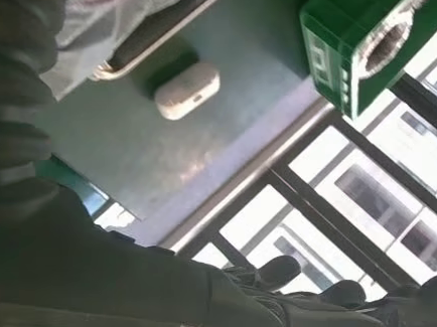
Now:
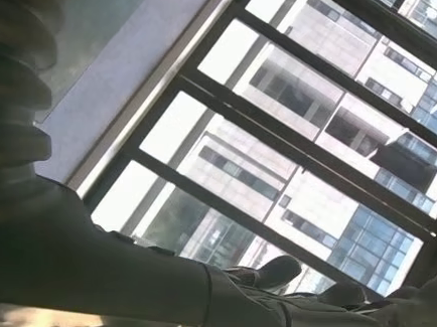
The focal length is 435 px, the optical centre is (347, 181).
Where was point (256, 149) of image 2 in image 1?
[325, 247]
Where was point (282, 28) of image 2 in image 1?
[371, 138]
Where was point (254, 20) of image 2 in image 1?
[348, 128]
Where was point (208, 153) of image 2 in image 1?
[282, 243]
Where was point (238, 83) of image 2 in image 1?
[321, 182]
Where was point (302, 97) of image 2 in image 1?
[380, 201]
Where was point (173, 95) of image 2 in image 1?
[261, 187]
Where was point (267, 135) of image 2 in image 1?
[342, 239]
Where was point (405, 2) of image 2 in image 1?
out of view
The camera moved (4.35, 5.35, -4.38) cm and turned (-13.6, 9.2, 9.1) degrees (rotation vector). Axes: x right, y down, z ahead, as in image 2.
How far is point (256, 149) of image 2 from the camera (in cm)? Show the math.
Same point in image 1: (325, 247)
Lens distortion: small
With the camera's turn undone = (325, 247) rotated by (13.6, -9.2, -9.1) degrees = (257, 152)
Shift in y = 152 − 149 = 3 px, too small to triangulate
Estimated depth ≈ 291.2 cm
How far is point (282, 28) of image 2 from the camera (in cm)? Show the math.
Same point in image 1: (371, 138)
Lens distortion: small
With the camera's turn undone = (371, 138) rotated by (13.6, -9.2, -9.1) degrees = (284, 31)
Shift in y = 31 − 28 = 3 px, too small to triangulate
Estimated depth ≈ 307.0 cm
